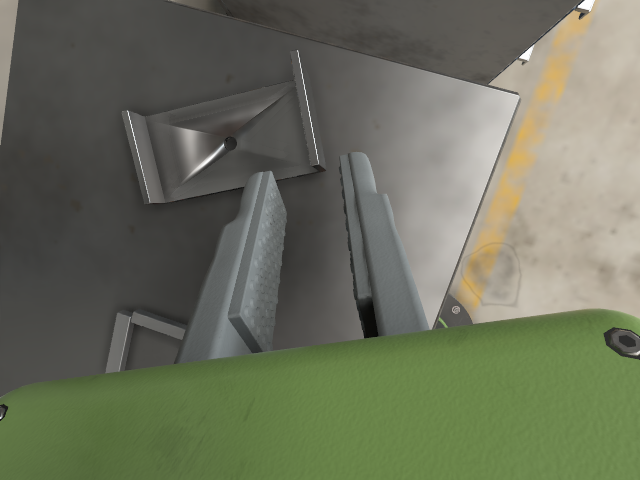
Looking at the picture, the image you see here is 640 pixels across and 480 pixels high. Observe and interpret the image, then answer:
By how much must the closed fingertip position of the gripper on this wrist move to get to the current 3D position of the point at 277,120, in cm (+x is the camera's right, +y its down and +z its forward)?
(-1.9, -3.3, 3.0)

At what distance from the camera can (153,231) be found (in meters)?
0.194

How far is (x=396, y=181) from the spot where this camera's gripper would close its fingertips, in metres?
0.055

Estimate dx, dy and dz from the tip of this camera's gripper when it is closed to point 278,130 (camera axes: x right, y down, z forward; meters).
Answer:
(-0.019, -0.028, 0.031)

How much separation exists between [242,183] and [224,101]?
0.148 ft

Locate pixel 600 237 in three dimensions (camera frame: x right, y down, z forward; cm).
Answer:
(88.9, -0.8, 101.1)

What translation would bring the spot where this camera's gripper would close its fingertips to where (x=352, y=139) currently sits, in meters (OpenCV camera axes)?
(0.021, -0.023, 0.031)

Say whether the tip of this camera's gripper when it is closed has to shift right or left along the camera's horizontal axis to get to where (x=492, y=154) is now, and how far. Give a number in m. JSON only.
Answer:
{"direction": "right", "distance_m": 0.094}

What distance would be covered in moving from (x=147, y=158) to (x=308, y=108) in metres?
0.099

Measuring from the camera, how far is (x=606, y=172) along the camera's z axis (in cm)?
98.5

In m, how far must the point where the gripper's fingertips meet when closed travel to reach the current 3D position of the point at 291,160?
0.036

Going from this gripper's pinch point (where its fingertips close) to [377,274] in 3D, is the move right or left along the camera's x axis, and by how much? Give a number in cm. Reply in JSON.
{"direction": "right", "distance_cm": 1.7}

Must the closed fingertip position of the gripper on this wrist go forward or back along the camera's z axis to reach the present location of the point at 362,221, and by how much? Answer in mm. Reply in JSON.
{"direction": "back", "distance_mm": 54}

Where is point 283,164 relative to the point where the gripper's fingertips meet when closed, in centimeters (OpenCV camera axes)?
(-1.6, -1.0, 3.3)

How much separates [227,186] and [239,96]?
49mm

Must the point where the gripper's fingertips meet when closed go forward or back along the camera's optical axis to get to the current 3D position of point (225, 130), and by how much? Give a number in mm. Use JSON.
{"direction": "forward", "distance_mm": 34}

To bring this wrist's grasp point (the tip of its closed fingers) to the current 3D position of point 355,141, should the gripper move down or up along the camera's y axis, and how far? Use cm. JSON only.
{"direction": "up", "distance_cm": 2.2}

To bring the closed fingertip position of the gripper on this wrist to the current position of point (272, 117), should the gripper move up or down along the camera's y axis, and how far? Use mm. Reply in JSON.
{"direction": "up", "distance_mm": 35}

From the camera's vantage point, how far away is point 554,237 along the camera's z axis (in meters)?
1.027

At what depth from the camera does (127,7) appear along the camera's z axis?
178mm
